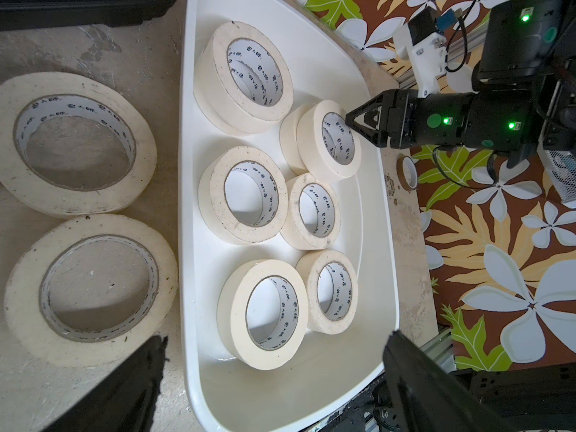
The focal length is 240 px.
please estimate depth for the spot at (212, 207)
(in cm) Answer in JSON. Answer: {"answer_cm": 26.3}
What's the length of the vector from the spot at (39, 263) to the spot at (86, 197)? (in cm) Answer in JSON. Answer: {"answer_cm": 5.5}
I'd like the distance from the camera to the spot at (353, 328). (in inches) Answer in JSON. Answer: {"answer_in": 15.7}
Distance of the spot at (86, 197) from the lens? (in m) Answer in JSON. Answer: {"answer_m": 0.197}
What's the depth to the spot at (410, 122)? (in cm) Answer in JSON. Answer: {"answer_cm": 31.1}
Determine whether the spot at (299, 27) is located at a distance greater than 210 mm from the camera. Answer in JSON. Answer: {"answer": true}
